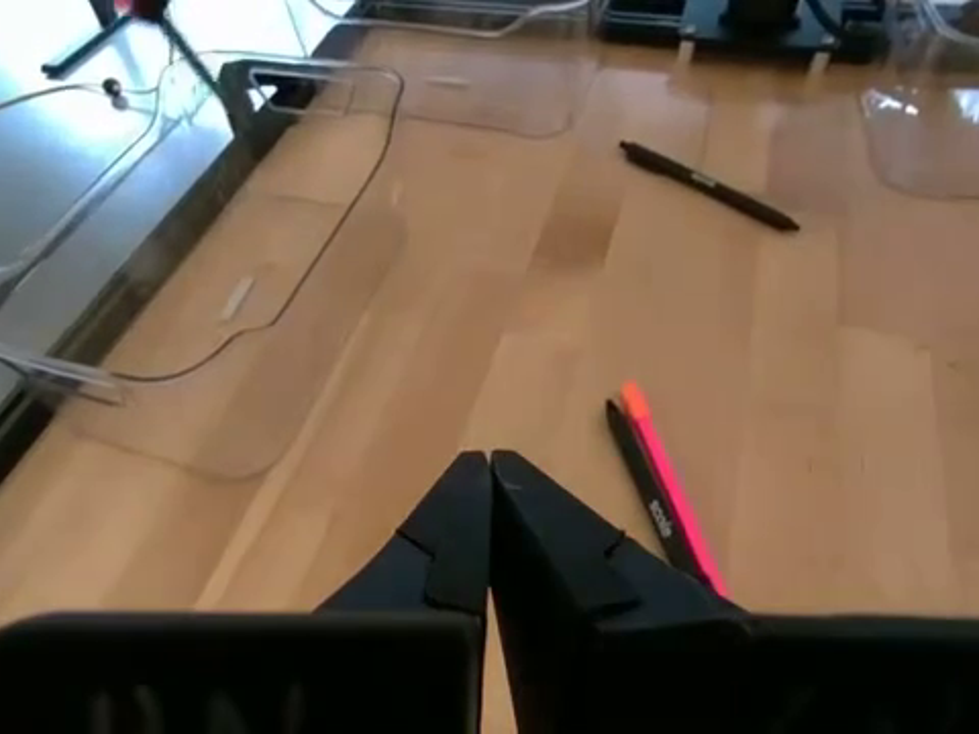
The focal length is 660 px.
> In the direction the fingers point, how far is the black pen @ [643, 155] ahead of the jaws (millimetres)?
421 mm
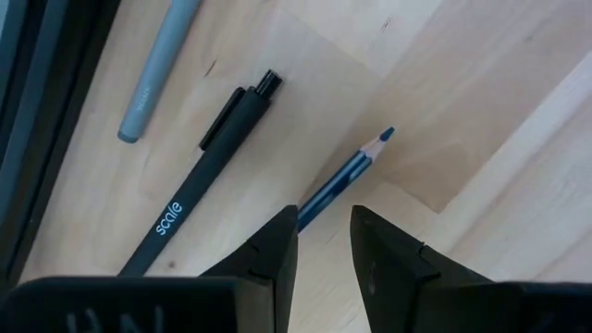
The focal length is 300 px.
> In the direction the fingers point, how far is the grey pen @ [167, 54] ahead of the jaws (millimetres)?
21 mm
